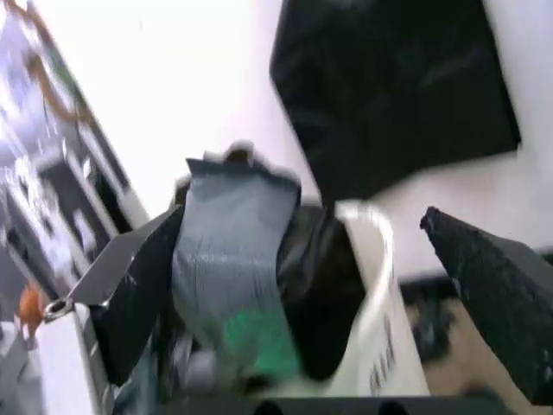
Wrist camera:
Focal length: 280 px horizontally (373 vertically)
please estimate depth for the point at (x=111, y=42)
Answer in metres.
Approximately 0.713m.
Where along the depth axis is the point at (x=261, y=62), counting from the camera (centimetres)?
Depth: 55.1cm.
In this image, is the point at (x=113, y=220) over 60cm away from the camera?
Yes.
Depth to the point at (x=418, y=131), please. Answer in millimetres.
The point at (x=418, y=131) sits about 440mm away.
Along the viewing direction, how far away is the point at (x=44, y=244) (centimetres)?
Estimated at 108.9cm.
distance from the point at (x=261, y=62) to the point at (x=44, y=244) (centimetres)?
Approximately 107.1cm.
